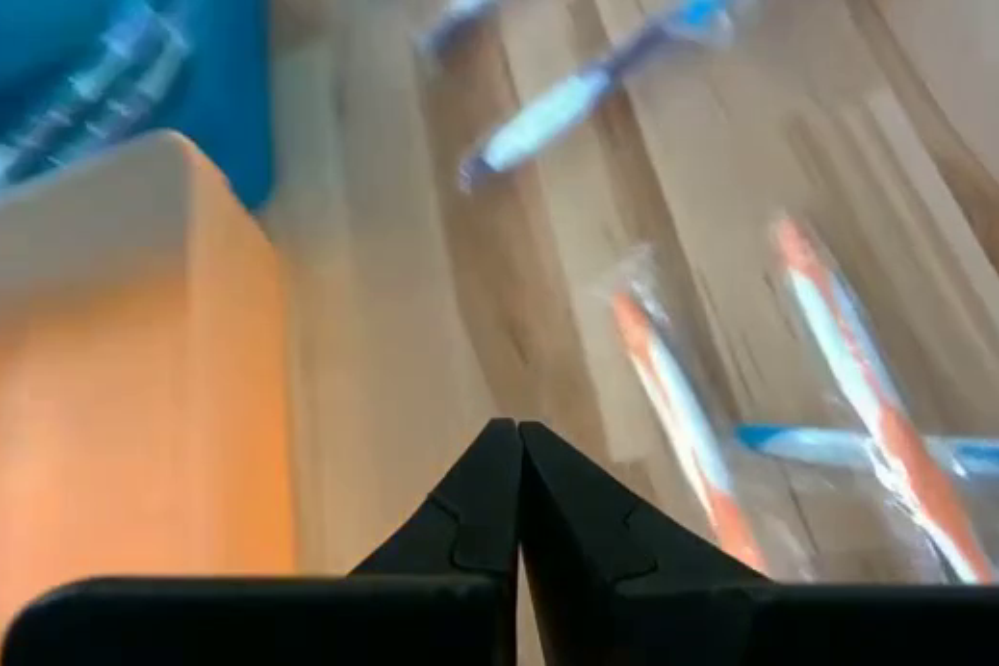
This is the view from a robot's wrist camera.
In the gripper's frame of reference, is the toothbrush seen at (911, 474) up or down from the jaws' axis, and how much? Down by 3.8 centimeters
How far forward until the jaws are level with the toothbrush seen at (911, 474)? 5.8 centimeters
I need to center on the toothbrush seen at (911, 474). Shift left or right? Right
